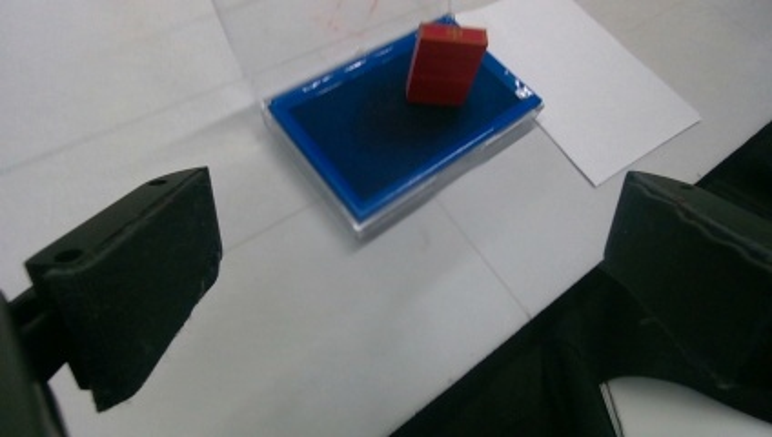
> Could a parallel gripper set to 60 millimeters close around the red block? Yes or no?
Yes.
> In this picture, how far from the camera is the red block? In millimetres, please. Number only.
183
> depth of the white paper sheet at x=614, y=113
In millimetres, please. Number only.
250
